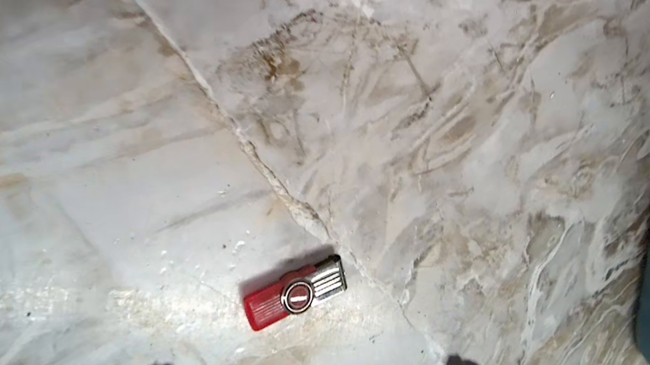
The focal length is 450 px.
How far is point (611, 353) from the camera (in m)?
0.34
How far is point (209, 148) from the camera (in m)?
0.22
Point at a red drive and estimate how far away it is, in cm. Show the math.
Pixel: (309, 284)
Edge pixels: (245, 313), (343, 272)
Span in pixels = √((343 − 245)² + (313 − 272)²) = 106 px
Physical span ≈ 5.3 cm
Depth = focal length × physical span / span in pixels = 450 × 5.3 / 106 = 22.5 cm
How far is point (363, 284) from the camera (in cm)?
25.4
